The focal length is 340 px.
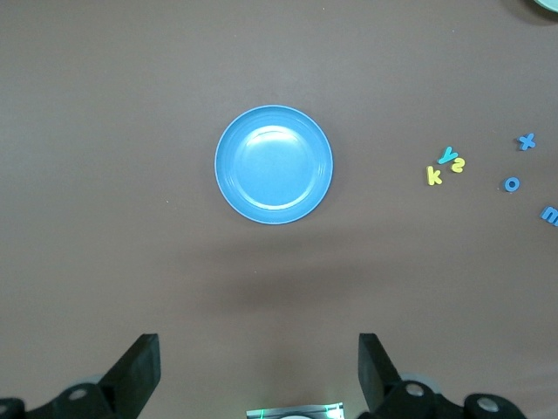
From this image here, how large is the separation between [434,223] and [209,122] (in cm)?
43.2

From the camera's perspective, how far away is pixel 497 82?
0.559m

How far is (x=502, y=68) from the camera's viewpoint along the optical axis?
55.5 centimetres

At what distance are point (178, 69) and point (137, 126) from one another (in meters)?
0.118

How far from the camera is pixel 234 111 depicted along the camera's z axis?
0.569m

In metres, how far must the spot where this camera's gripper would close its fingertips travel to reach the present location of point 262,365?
0.538

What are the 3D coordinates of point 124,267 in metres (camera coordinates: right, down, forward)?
(-0.289, 0.099, 0.617)

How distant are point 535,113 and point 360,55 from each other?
12.37 inches

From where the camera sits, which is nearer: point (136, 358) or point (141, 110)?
point (136, 358)

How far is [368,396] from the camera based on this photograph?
0.134m

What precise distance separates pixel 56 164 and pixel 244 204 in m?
0.338

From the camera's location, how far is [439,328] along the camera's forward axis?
634mm

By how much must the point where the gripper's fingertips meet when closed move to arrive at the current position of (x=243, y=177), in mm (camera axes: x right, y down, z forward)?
(-55, -123, 415)

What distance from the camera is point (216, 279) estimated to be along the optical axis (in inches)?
24.41

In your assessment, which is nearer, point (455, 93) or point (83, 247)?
point (455, 93)

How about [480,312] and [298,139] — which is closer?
[298,139]

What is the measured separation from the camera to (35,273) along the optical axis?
620 millimetres

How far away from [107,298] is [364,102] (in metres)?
0.583

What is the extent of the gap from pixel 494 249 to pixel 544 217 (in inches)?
3.92

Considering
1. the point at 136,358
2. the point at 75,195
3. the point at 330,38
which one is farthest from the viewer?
the point at 75,195

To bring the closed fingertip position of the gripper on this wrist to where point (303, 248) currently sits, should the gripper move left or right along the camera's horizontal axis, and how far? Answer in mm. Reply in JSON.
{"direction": "right", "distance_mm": 50}

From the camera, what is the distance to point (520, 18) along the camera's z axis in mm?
541

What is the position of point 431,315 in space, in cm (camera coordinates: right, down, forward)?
(28.0, 19.1, 63.0)

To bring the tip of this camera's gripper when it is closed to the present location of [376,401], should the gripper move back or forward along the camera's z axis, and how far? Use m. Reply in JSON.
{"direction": "back", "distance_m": 0.043}

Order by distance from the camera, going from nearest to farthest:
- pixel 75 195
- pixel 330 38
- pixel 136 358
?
pixel 136 358, pixel 330 38, pixel 75 195

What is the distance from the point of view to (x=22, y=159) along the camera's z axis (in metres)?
0.585

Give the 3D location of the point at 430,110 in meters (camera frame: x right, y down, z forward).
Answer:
(0.251, -0.174, 0.567)
